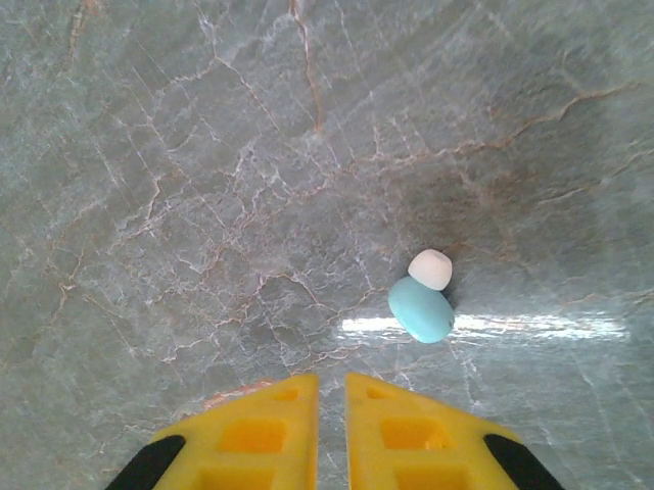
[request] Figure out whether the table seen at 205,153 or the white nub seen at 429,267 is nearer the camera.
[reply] The white nub, it seems.
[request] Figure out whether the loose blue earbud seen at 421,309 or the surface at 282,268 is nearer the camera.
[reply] The loose blue earbud seen at 421,309, it seems.
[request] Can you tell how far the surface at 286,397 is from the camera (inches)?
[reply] 3.1 in from the camera.
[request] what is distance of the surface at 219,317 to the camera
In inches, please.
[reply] Estimated at 6.8 in.
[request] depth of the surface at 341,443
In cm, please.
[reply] That's 16.5 cm.
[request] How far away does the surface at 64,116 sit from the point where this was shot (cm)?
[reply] Approximately 17.2 cm.
